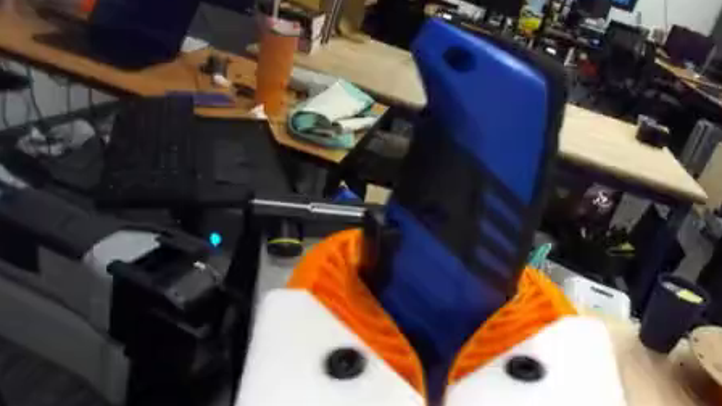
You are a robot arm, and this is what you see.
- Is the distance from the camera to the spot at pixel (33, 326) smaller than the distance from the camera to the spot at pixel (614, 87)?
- yes
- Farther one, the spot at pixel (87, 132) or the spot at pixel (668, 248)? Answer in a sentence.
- Ranking the spot at pixel (87, 132) and the spot at pixel (668, 248) by depth, the farther comes out as the spot at pixel (87, 132).
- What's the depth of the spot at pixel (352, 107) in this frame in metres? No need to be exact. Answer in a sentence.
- The picture puts the spot at pixel (352, 107) at a depth of 1.7 m.
